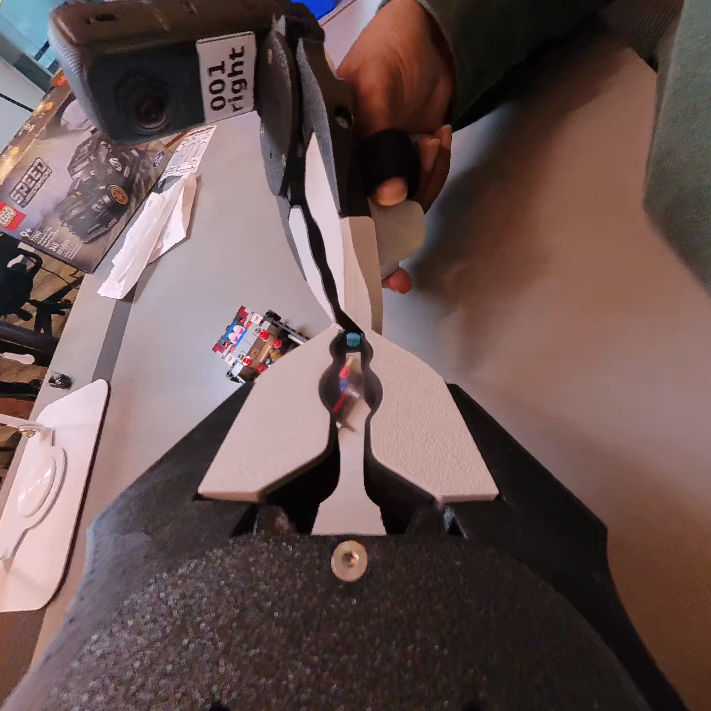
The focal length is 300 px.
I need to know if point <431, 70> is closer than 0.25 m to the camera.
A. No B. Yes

B. Yes

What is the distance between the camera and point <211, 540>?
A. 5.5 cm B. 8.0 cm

A. 5.5 cm

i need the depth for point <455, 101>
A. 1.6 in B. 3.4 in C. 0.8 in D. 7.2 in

D. 7.2 in

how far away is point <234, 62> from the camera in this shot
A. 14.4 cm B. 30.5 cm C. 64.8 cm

A. 14.4 cm

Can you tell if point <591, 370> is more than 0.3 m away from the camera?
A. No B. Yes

A. No

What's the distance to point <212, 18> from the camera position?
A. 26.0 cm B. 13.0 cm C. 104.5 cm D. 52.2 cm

B. 13.0 cm

